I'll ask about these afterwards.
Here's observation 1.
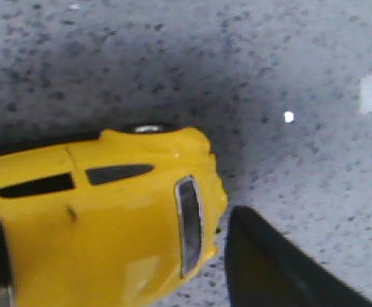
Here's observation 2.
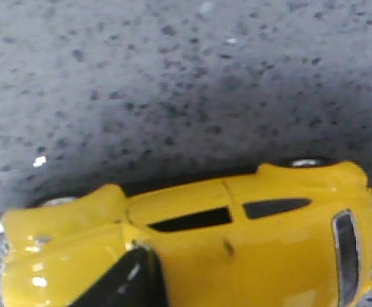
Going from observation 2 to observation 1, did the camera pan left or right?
right
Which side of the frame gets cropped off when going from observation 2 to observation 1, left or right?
left
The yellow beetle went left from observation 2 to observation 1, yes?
yes
